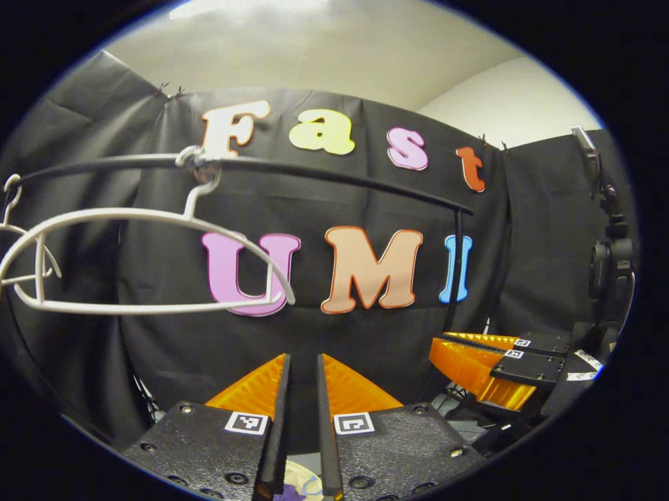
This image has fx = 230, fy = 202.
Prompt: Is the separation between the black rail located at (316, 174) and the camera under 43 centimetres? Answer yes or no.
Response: Yes.

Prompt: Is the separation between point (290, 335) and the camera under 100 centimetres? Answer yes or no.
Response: Yes.

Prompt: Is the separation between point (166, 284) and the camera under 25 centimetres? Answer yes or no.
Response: No.

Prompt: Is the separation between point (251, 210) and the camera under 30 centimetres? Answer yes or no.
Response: No.

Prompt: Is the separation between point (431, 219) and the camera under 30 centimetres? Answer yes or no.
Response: No.

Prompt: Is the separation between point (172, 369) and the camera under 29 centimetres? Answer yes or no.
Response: No.

